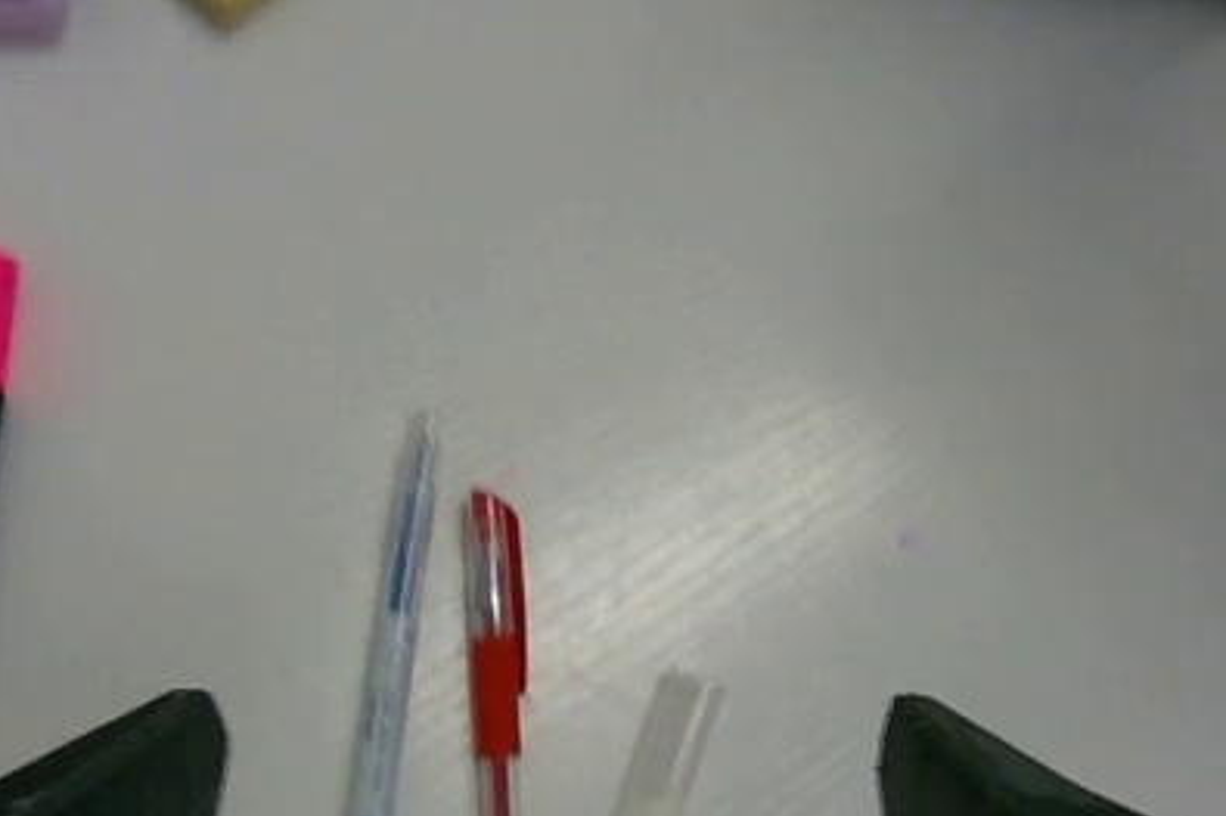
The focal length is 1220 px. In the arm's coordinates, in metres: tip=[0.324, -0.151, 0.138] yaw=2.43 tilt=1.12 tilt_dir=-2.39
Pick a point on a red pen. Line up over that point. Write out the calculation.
Red pen: pixel (498, 584)
Spot straight below the gripper: (439, 785)
Gap right in the picture ≈ 0.013 m
Gap up in the picture ≈ 0.048 m
Picture right, in the arm's axes = (cos(yaw), sin(yaw)) = (cos(2.43), sin(2.43)) = (-0.757, 0.653)
Picture up, in the arm's axes = (-sin(yaw), cos(yaw)) = (-0.653, -0.757)
Move = gap right * picture right + gap up * picture up = 0.013 * (-0.757, 0.653) + 0.048 * (-0.653, -0.757) = (-0.041, -0.028) m
Goal = tip + move = (0.324, -0.151) + (-0.041, -0.028) = (0.283, -0.179) m
Distance to move = sqrt((-0.041)^2 + (-0.028)^2) = 0.050 m
Lined up to begin with (within 0.02 m)? 0.050 >= 0.02, so no
